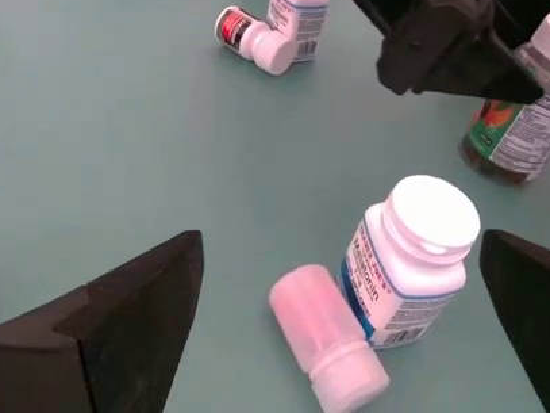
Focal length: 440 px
The TCP must translate sideways to align with the standing white melatonin bottle at 412,257, by 3 cm to the right.
The standing white melatonin bottle at 412,257 appears at a camera distance of 18 cm.
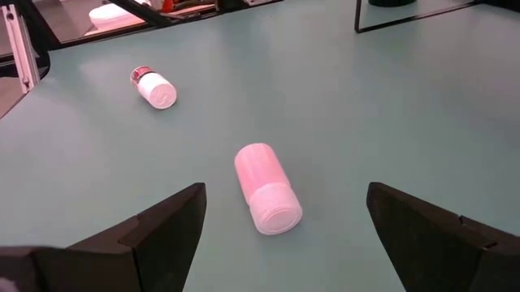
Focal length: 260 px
The pale bottle at 266,188 appears at a camera distance of 17 cm.
